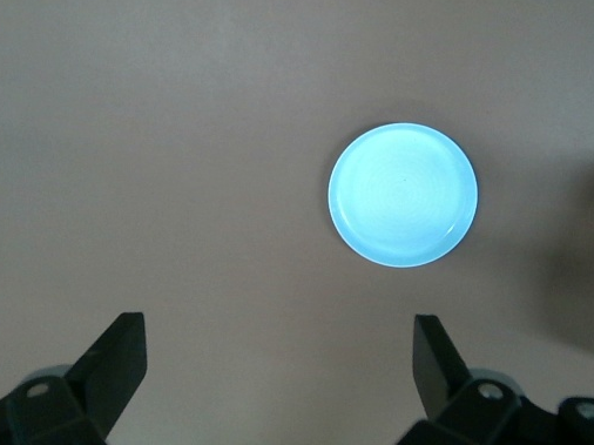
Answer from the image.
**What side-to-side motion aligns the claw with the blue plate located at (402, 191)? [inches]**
right by 5.2 in

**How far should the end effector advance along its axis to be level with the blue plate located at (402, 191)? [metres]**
~0.424 m

